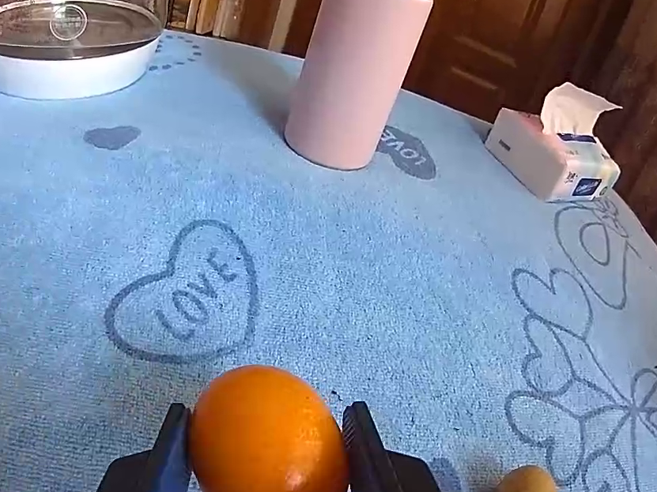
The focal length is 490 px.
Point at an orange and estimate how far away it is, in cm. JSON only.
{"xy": [266, 441], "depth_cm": 10.0}
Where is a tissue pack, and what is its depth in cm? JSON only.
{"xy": [556, 156], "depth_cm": 35.0}
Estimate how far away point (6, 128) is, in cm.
24.0
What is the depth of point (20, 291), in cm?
17.1
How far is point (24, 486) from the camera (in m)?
0.123
